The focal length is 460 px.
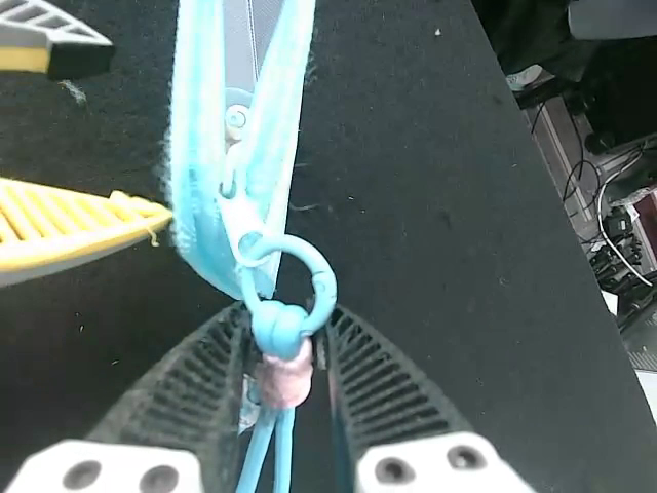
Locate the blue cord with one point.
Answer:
(279, 324)

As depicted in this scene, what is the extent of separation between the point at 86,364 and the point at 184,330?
57mm

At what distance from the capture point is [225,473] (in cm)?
8.3

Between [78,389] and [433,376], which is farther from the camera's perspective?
[433,376]

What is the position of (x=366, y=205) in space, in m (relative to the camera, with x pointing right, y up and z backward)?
(0.034, 0.028, -0.361)

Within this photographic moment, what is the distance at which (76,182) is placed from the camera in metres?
0.28

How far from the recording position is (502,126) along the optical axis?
0.43 m

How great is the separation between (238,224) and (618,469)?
0.46m

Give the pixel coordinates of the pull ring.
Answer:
(326, 282)

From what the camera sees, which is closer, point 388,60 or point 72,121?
point 72,121

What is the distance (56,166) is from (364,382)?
0.855ft

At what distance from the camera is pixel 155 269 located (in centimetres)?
29.4

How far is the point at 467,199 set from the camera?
39.9 cm

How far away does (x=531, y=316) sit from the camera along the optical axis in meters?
0.40

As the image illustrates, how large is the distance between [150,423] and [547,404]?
1.298 feet

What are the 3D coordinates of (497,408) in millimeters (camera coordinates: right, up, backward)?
(140, -133, -374)

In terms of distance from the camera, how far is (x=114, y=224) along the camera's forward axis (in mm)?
103

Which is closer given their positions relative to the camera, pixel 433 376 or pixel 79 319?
pixel 79 319

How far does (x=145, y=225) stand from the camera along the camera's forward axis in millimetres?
107
